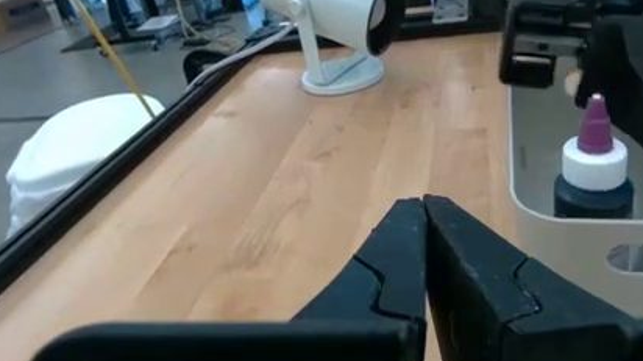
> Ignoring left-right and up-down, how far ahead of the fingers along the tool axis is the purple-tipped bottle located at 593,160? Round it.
5 in
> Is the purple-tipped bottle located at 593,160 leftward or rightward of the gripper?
Right
